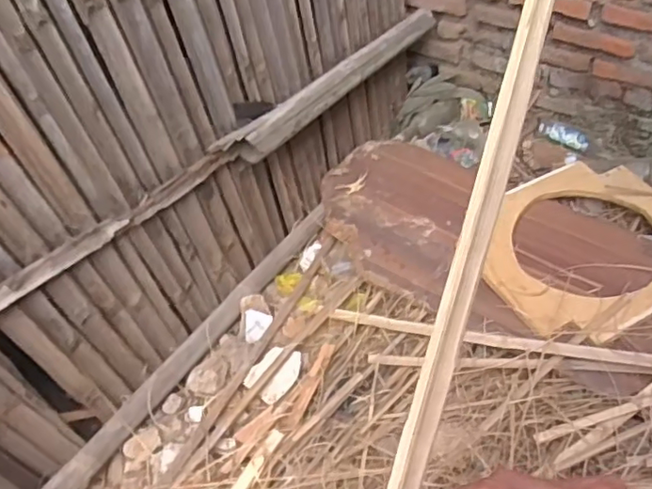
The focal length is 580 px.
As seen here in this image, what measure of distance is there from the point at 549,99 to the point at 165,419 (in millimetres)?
1264

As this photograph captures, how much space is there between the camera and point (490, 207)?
0.294 metres

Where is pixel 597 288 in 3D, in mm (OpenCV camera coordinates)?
(553, 89, 1093)

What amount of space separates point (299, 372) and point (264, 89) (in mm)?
558

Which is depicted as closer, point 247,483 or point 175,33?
point 247,483

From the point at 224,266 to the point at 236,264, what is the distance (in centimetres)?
3.3

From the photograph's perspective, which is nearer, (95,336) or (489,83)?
(95,336)

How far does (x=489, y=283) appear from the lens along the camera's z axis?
1.164 meters

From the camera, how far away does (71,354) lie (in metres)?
1.026

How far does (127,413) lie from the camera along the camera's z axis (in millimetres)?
1072

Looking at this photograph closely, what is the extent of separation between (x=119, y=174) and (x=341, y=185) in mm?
560

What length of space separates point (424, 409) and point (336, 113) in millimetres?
1267

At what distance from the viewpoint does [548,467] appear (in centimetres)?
86.5

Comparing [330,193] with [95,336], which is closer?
[95,336]

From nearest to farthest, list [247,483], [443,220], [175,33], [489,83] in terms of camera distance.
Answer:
[247,483] < [175,33] < [443,220] < [489,83]

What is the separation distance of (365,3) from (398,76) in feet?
0.701

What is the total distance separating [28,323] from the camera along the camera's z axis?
0.961 meters

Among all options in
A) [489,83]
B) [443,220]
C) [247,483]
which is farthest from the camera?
[489,83]

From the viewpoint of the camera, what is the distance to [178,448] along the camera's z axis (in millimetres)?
1034

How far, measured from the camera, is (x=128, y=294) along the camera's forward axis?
1084 mm

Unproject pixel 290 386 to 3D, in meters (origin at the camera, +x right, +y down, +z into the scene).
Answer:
(-0.056, 0.271, 1.113)

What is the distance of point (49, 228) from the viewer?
954 millimetres

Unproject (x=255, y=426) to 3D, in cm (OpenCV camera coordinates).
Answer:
(-11.5, 33.0, 107.2)
